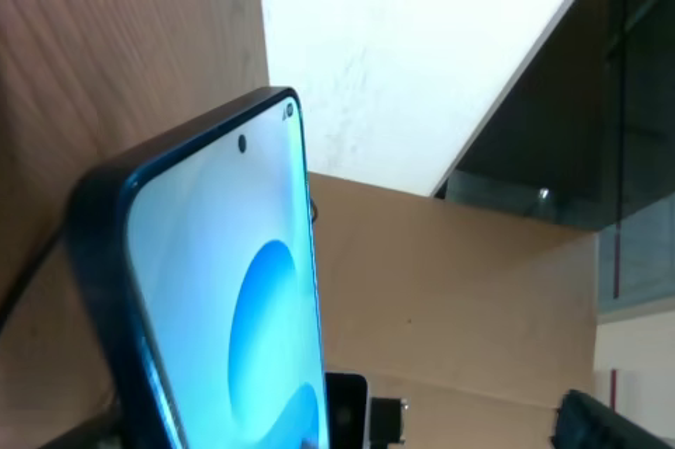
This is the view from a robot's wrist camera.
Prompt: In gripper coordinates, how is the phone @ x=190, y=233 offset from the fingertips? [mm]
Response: Left by 27 millimeters, then up by 44 millimeters, then back by 6 millimeters

